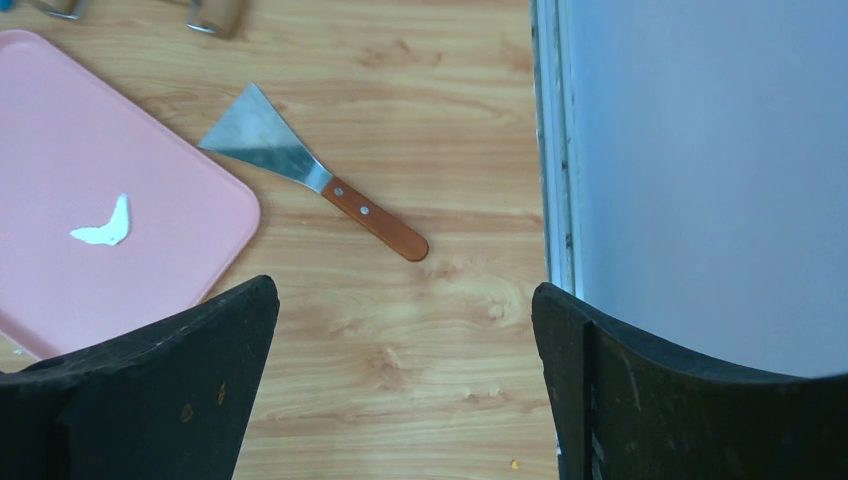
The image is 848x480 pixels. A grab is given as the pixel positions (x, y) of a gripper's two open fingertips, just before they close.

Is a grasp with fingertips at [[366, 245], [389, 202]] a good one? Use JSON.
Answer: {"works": true}

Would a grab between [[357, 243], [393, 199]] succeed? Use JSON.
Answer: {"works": true}

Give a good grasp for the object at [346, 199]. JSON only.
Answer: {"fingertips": [[361, 240], [389, 202]]}

